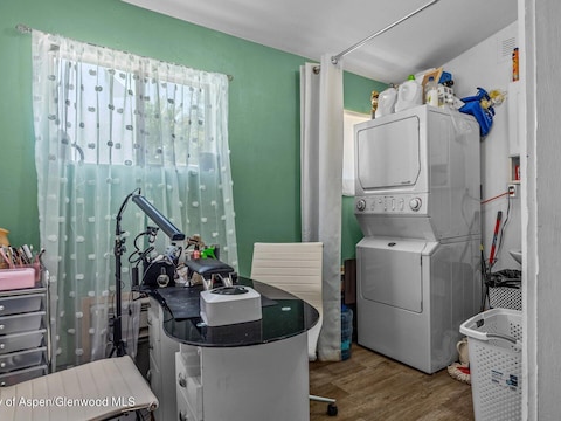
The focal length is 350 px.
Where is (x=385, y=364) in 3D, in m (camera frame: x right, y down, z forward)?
(0.81, 1.19, 2.65)

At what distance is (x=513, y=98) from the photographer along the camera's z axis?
2.79 meters

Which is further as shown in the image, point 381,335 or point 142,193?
point 381,335

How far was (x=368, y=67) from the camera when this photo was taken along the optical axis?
329 cm

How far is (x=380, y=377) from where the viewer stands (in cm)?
245

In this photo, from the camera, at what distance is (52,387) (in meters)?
1.45

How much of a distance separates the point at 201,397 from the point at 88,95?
5.97 feet

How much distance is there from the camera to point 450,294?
2.57 m

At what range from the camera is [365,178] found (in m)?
2.97

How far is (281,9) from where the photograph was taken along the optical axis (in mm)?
2458

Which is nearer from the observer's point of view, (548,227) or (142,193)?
(548,227)

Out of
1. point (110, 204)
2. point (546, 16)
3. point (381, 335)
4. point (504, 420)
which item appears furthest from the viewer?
point (381, 335)

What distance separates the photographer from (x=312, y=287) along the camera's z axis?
7.76ft

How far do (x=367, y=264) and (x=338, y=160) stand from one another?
91 centimetres

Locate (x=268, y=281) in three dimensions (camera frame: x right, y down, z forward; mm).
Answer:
(-83, 500, 2447)

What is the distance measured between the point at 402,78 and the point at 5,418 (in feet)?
12.6

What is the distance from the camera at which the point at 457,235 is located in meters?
2.67

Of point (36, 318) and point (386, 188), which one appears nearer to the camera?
point (36, 318)

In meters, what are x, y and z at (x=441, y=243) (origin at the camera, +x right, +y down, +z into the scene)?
(1.19, 0.25, 2.52)

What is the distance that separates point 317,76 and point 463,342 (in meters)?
2.40

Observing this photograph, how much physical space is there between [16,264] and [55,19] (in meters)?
1.42

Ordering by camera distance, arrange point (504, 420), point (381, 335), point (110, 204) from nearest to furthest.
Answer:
point (504, 420), point (110, 204), point (381, 335)

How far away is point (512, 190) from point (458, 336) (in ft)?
4.22
